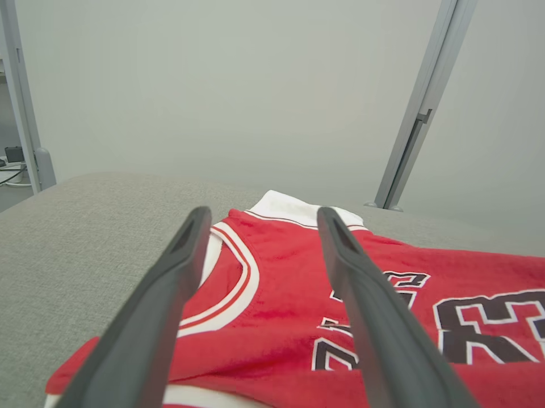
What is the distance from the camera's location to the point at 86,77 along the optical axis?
2.219ft

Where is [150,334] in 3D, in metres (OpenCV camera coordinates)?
(-0.028, 0.030, 0.064)

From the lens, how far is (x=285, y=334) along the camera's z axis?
19.6 centimetres

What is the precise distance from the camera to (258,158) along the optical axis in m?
0.725

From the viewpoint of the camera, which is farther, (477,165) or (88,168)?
(88,168)

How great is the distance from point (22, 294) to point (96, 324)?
76 mm

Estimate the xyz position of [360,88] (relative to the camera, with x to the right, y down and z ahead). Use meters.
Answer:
(0.200, -0.263, 0.624)

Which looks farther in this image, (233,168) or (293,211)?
(233,168)

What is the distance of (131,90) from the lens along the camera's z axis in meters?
0.680

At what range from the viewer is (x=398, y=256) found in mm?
290

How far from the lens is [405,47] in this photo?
0.576 meters

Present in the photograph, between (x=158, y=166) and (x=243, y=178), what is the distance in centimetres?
24.1

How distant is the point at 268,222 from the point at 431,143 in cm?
53.7

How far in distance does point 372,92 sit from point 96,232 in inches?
23.73

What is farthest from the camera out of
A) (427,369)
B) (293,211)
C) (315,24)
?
(315,24)

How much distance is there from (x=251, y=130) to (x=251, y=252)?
467 millimetres

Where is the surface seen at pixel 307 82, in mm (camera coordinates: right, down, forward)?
(80, -279, 630)

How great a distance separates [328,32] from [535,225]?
74.4 cm

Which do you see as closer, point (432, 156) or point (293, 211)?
point (293, 211)

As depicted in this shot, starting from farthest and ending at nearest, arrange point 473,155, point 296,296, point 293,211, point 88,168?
point 88,168 → point 473,155 → point 293,211 → point 296,296

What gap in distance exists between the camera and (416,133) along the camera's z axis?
2.184ft

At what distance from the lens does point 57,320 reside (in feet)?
0.689

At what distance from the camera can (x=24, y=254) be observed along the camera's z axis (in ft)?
0.874
